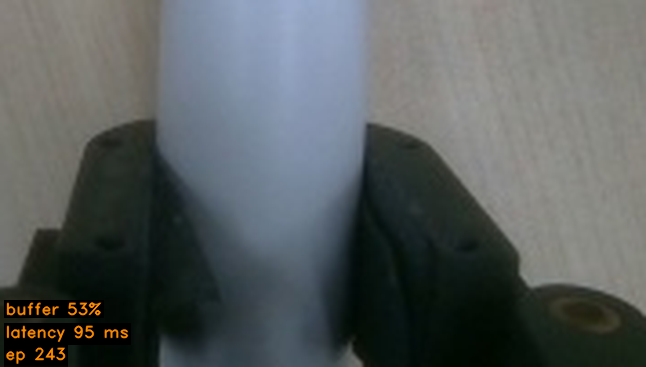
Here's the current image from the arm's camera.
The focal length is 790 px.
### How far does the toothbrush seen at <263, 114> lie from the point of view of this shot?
83 mm

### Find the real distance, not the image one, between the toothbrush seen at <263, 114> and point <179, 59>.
11 mm

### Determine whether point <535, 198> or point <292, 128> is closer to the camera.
Point <292, 128>

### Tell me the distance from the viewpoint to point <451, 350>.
77 mm

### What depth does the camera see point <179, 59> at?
84 mm

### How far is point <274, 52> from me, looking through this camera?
82 mm

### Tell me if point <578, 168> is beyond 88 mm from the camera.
Yes

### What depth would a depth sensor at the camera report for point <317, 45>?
83 mm

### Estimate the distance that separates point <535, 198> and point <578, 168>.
8 mm

